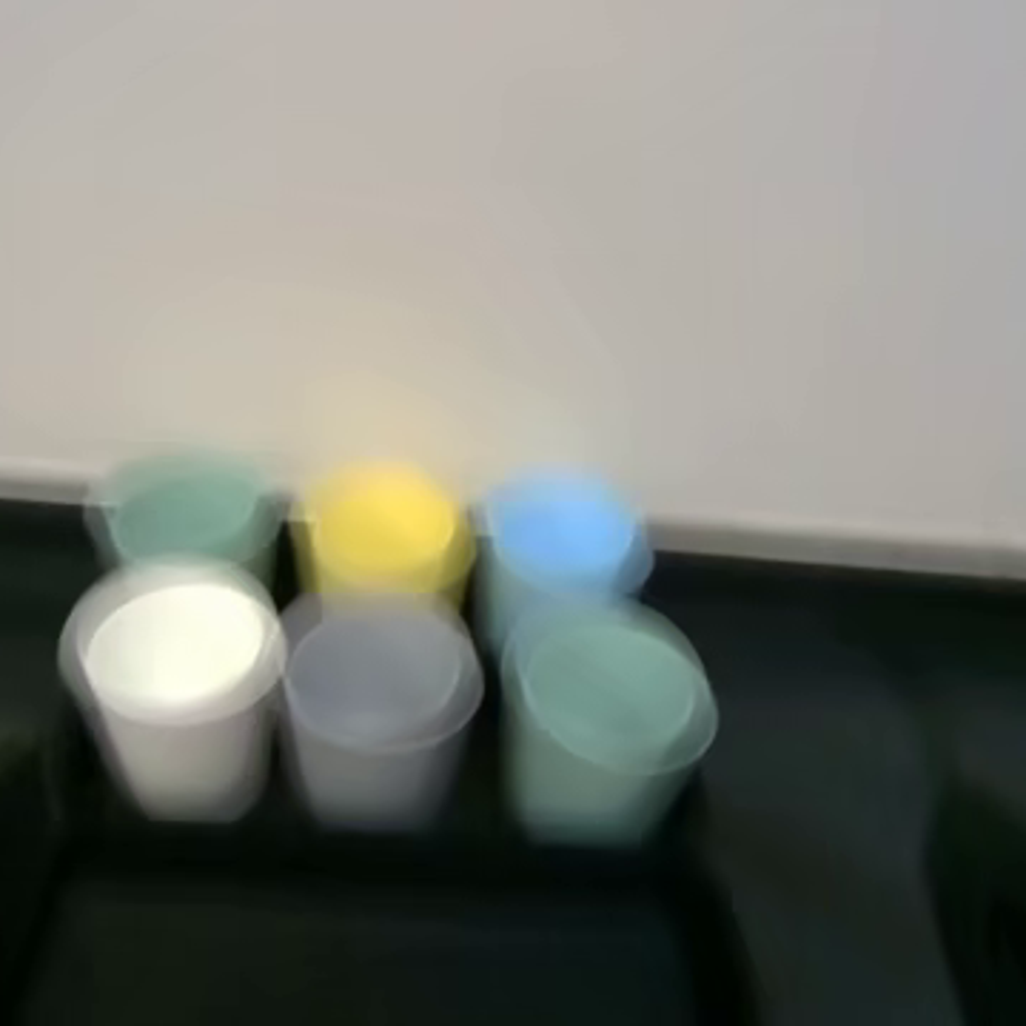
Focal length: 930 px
Test: the white cup at column 169, row 645 width greater than 6 cm?
yes

